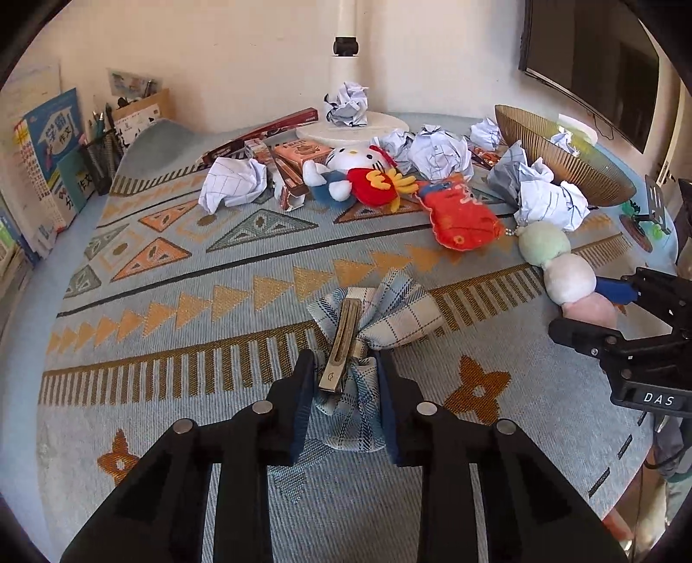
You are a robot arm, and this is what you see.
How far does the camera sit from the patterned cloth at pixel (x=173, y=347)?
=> About 132 mm.
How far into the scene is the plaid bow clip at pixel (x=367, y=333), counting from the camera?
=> About 123 mm.
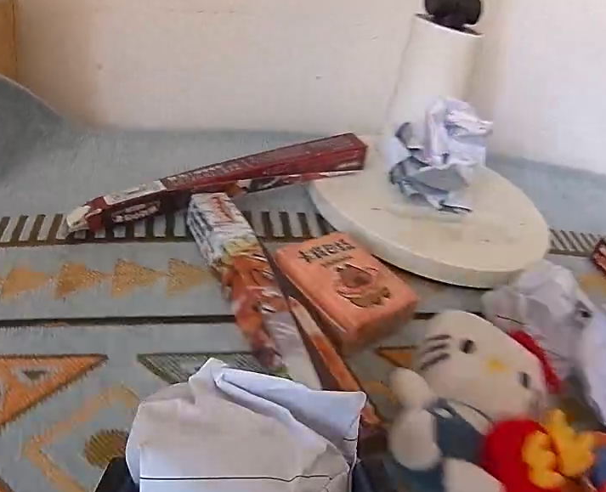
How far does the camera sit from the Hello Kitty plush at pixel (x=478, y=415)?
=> About 164 mm.
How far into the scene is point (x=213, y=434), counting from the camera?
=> About 94 mm.
